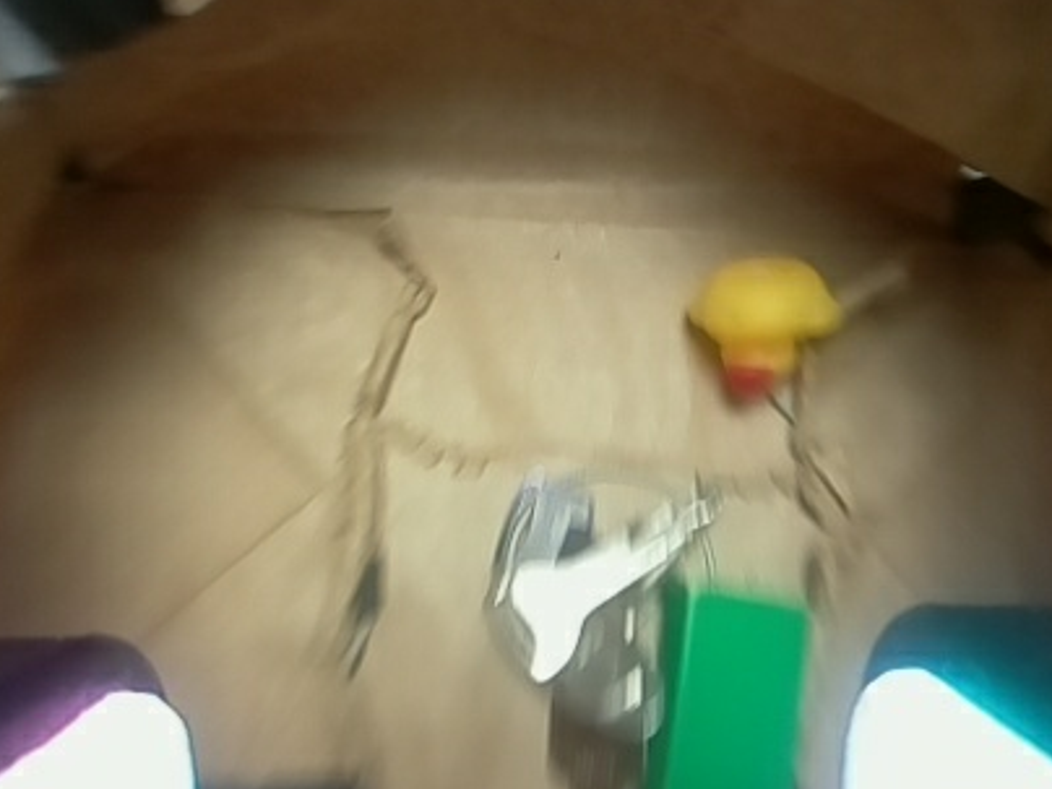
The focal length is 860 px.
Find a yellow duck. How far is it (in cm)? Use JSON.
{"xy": [759, 308], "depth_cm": 20.0}
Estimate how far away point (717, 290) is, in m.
0.209
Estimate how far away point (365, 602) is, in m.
0.200
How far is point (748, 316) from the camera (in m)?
0.201
